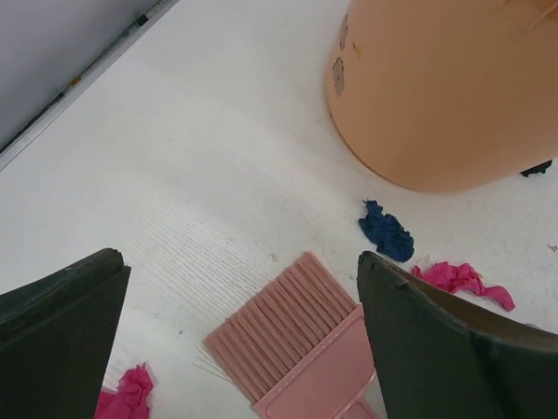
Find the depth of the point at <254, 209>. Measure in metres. About 0.359 meters.
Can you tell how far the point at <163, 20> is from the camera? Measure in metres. About 0.396 meters.
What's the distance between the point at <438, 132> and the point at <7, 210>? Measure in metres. About 0.339 meters.
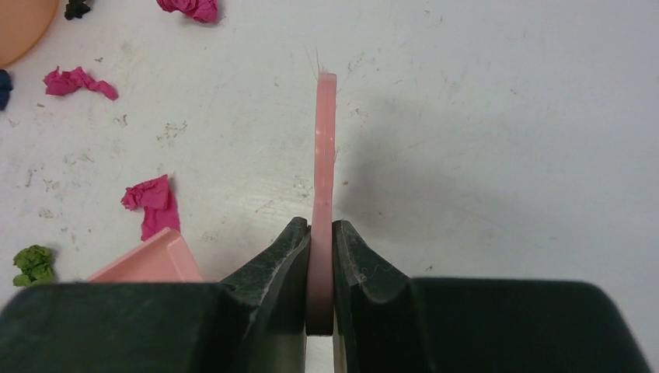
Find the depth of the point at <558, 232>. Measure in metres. About 0.279 meters.
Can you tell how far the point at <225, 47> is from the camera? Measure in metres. About 0.382 meters.
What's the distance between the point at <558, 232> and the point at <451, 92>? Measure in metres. About 0.155 meters.
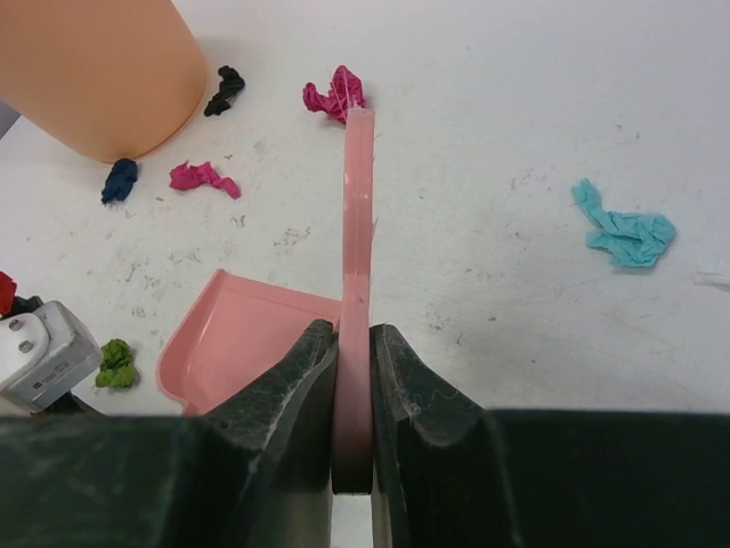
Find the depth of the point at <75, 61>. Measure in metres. About 0.482 meters.
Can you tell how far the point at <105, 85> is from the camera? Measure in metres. About 0.514 meters.
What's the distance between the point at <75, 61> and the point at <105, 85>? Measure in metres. About 0.036 meters.
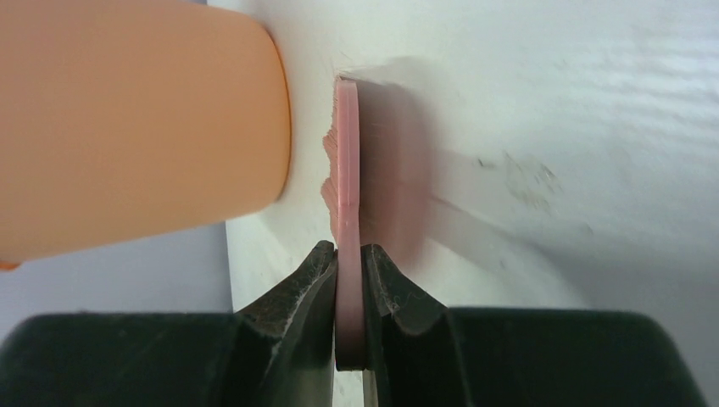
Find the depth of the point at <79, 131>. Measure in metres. About 0.244 meters.
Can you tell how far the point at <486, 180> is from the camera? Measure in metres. About 0.154 meters.
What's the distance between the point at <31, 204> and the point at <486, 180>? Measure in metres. About 0.287 meters.
